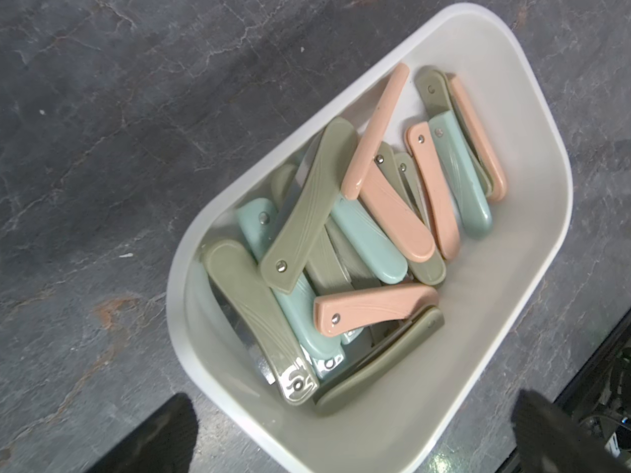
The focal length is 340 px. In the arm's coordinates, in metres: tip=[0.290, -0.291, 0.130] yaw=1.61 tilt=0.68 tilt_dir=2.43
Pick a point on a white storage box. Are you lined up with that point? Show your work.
White storage box: at (355, 452)
Where the gripper would land if lowered vertically: (264, 318)
Error right in the picture: about 0.042 m
Error up in the picture: about -0.067 m
Picture right, in the arm's axes = (cos(yaw), sin(yaw)) = (cos(1.61), sin(1.61)) = (-0.039, 0.999)
Picture up, in the arm's axes = (-sin(yaw), cos(yaw)) = (-0.999, -0.039)
Move = error right * picture right + error up * picture up = 0.042 * (-0.039, 0.999) + (-0.067) * (-0.999, -0.039) = (0.065, 0.045) m
Target = tip + move = (0.290, -0.291) + (0.065, 0.045) = (0.355, -0.246) m
Length of the move = sqrt(0.065^2 + 0.045^2) = 0.079 m
Lined up (within 0.02 m)? 0.079 >= 0.02, so no
